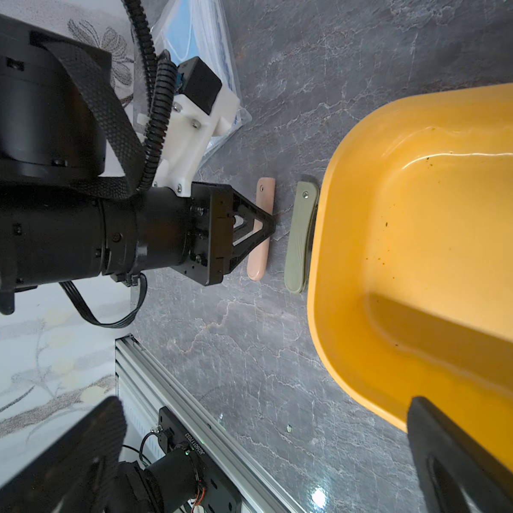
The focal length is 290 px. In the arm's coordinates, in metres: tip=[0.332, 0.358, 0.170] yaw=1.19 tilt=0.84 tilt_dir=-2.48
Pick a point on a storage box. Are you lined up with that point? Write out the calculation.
Storage box: pixel (319, 283)
Spot straight below the gripper: (415, 314)
Gap right in the image: about -0.043 m
Gap up in the image: about 0.022 m
Image right, in the arm's axes = (cos(yaw), sin(yaw)) = (cos(1.19), sin(1.19)) = (0.372, 0.928)
Image up, in the arm's axes = (-sin(yaw), cos(yaw)) = (-0.928, 0.372)
Move = gap right * image right + gap up * image up = -0.043 * (0.372, 0.928) + 0.022 * (-0.928, 0.372) = (-0.036, -0.032) m
New position = tip + move = (0.332, 0.358) + (-0.036, -0.032) = (0.296, 0.326) m
Length of the move = sqrt((-0.036)^2 + (-0.032)^2) = 0.048 m
Lined up (within 0.02 m)? 0.048 >= 0.02, so no
